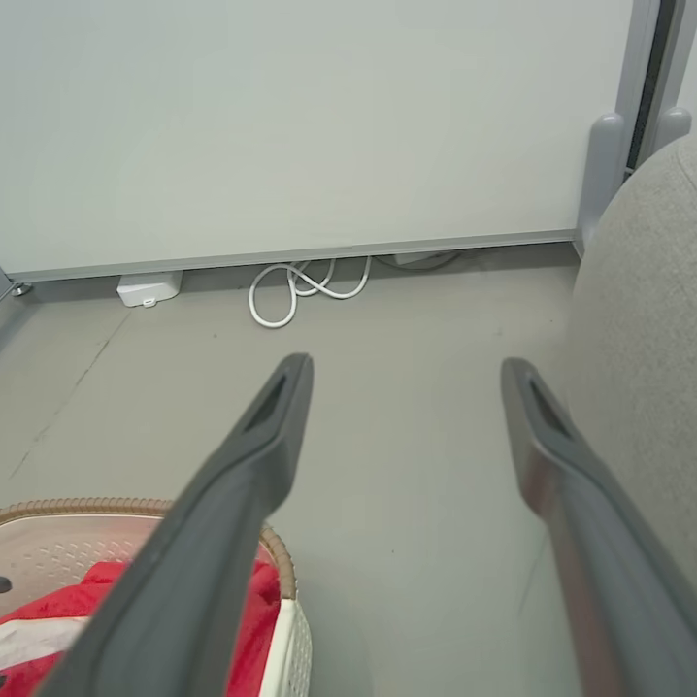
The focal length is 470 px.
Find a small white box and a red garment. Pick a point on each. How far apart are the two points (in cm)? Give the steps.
Small white box: pixel (145, 289), depth ≈ 79.6 cm
Red garment: pixel (71, 603), depth ≈ 37.7 cm
Offset in the image plane ≈ 35.1 cm
Depth offset = 79.6 − 37.7 = 41.9 cm
Straight-line distance = √(offset in the image plane² + depth offset²) = √(35.1² + 41.9²) = 54.7 cm
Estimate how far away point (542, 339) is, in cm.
65.8
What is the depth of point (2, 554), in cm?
37.6
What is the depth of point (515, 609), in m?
0.423
